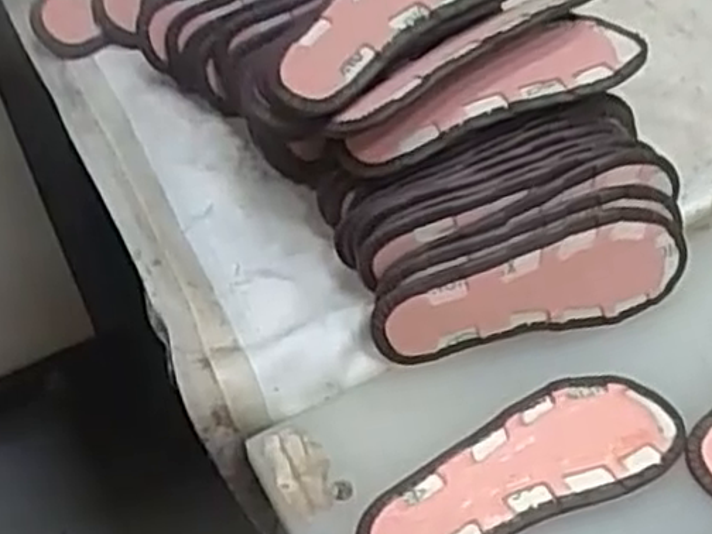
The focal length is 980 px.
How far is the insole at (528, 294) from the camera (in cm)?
52.8
